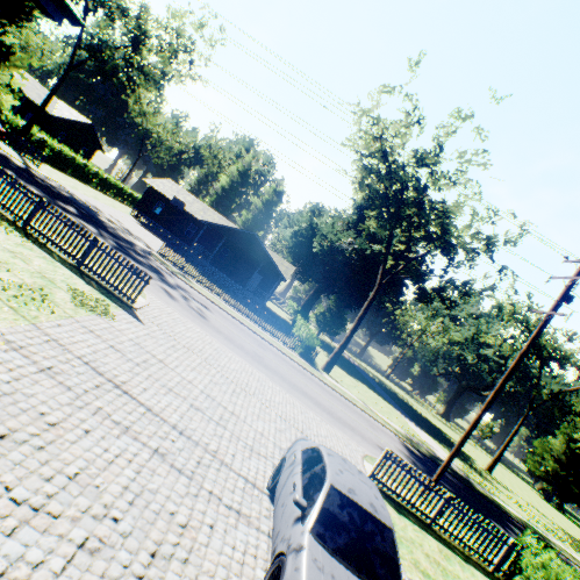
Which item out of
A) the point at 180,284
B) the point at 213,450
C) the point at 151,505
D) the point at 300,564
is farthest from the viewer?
the point at 180,284

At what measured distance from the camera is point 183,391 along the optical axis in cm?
975

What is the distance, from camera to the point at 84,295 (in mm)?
10861

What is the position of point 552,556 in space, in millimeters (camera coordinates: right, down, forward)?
(8205, 8312, 12694)

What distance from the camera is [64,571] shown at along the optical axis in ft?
12.9

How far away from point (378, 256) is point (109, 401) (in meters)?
45.8

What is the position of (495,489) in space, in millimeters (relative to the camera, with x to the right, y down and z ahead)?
(17527, 17019, 34050)

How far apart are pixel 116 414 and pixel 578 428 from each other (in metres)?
78.5

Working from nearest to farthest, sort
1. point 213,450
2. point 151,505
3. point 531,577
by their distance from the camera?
point 151,505
point 213,450
point 531,577

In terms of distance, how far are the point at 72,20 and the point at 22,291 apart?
8.18 m

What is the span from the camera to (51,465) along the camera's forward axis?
16.3 feet

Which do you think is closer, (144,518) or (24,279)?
(144,518)

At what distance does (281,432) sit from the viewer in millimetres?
11854

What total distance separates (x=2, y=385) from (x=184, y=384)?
4962 millimetres

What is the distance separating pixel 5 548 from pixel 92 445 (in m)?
2.08

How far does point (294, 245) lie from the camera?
56.3m

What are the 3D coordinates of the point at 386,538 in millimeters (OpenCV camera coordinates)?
(1503, 3915, 6227)

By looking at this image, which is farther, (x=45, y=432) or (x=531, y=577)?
(x=531, y=577)

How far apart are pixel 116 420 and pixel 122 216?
34.9 metres

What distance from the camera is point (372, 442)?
1911cm

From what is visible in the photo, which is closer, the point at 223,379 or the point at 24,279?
the point at 24,279

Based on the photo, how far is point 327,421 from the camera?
1680 centimetres

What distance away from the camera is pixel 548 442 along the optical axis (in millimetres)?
68210
